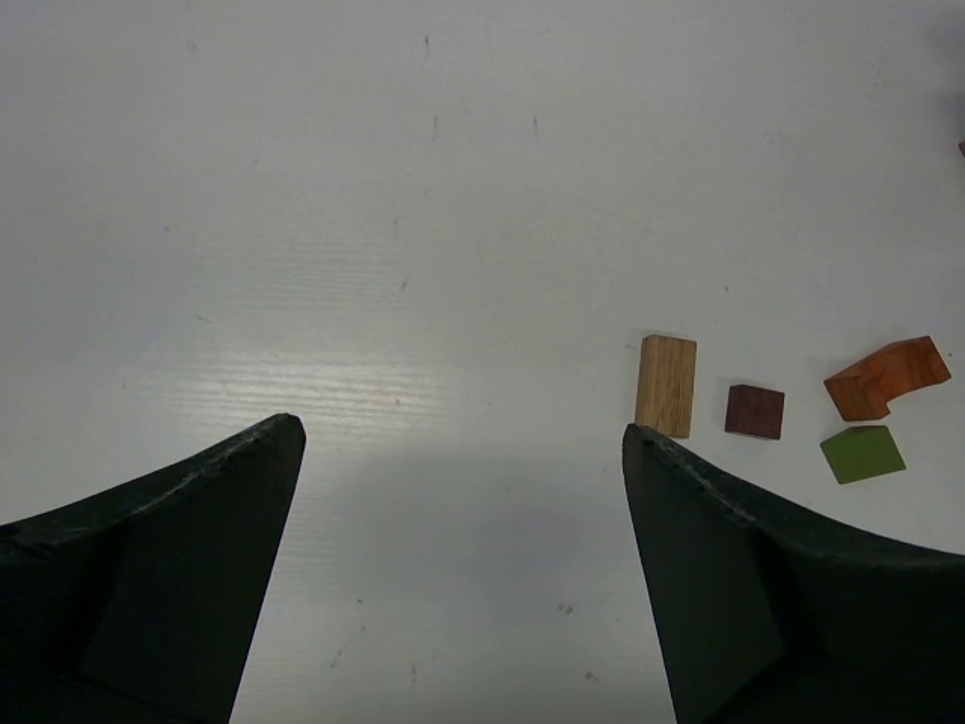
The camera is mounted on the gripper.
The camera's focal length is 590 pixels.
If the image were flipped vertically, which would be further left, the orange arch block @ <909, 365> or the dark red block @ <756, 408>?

The dark red block.

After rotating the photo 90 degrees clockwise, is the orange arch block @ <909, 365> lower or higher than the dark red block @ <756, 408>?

Lower.

